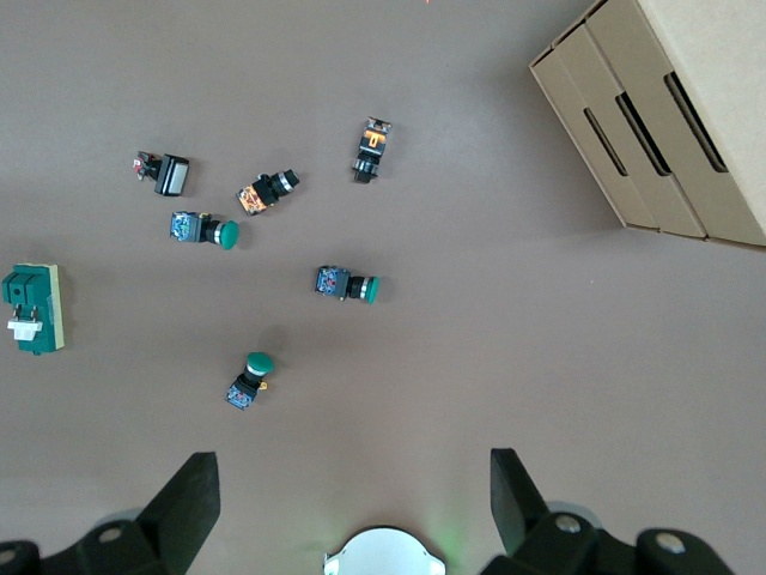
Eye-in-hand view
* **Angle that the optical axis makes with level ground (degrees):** 78
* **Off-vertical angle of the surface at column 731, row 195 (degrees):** 1
